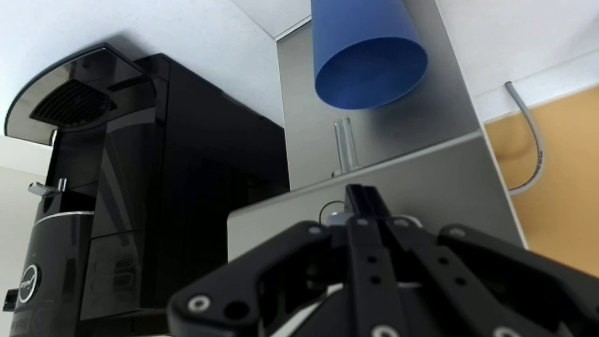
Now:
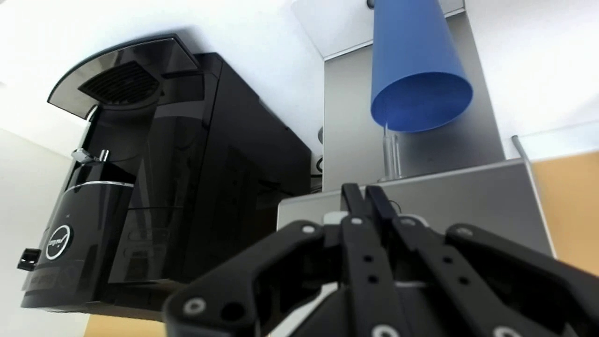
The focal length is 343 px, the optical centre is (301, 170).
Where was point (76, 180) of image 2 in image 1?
[40, 214]
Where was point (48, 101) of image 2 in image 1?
[7, 134]
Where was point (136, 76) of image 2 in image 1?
[84, 94]
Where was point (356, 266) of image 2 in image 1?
on the gripper
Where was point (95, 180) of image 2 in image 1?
[55, 213]
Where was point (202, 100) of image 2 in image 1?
[152, 108]
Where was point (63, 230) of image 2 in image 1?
[31, 270]
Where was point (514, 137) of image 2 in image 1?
[507, 84]
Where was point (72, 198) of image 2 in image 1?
[36, 234]
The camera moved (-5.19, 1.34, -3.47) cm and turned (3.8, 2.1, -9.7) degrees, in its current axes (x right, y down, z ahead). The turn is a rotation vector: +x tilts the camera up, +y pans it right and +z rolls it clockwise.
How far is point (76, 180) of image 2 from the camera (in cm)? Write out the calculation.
In image 1: (40, 214)
Lens distortion: small
With the camera's turn undone = (40, 214) rotated by (-3.8, -2.1, 9.7) degrees = (12, 191)
Shift in x = 12 − 76 = -64 px
Pixels from centre = 12 − 301 = -289 px
Depth = (focal length × move right − pixels from centre × move ahead) / shift = (343 × (-5.19) − (-289) × (-3.47)) / (-64) = (-1780.17 − 1002.83) / (-64) = -2783 / (-64) = 43.5 cm
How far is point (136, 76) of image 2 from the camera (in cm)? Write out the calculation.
In image 1: (84, 94)
Lens distortion: small
With the camera's turn undone = (84, 94) rotated by (-3.8, -2.1, 9.7) degrees = (84, 79)
Shift in x = 84 − 136 = -52 px
Pixels from centre = 84 − 301 = -217 px
Depth = (focal length × move right − pixels from centre × move ahead) / shift = (343 × (-5.19) − (-217) × (-3.47)) / (-52) = (-1780.17 − 752.99) / (-52) = -2533.16 / (-52) = 48.7 cm
